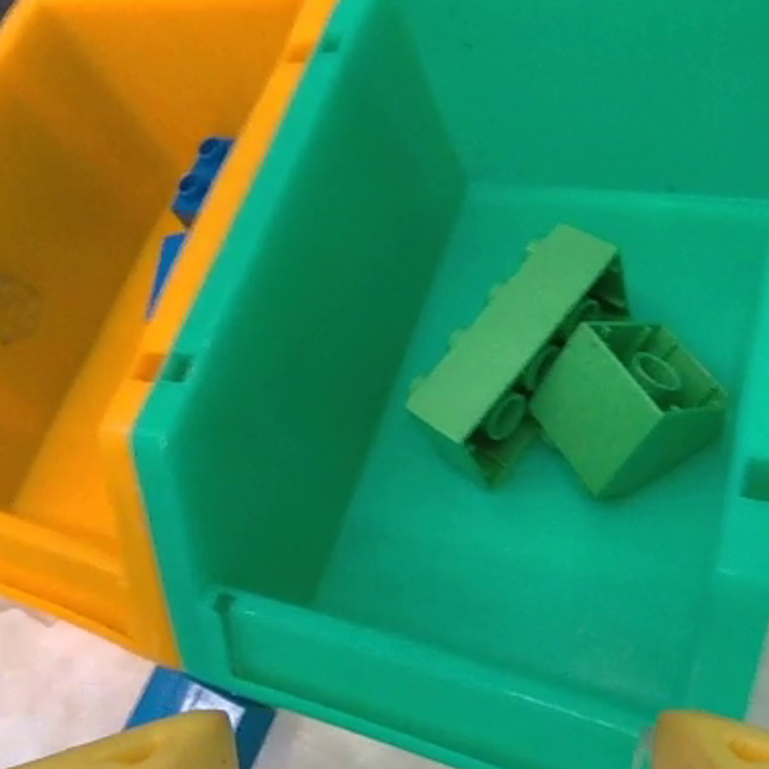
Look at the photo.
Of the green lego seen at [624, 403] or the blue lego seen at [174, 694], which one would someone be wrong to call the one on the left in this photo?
the green lego
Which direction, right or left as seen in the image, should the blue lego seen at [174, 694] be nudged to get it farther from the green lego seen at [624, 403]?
left
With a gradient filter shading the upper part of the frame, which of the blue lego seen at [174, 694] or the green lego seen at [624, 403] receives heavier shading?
the green lego
